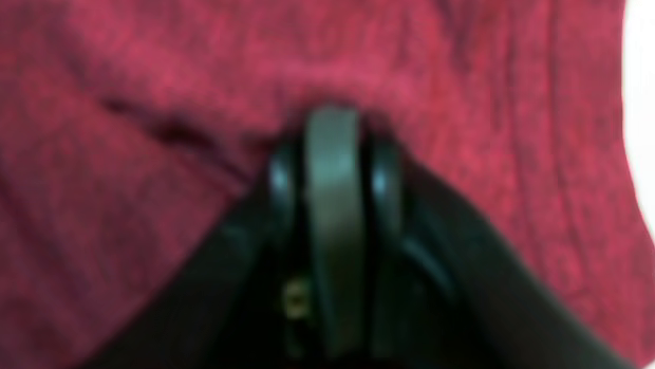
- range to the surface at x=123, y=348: 6.4 centimetres.
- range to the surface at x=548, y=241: 10.6 centimetres.
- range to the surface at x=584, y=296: 10.4 centimetres.
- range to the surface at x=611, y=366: 5.8 centimetres.
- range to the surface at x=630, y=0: 11.3 centimetres.
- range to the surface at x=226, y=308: 7.0 centimetres.
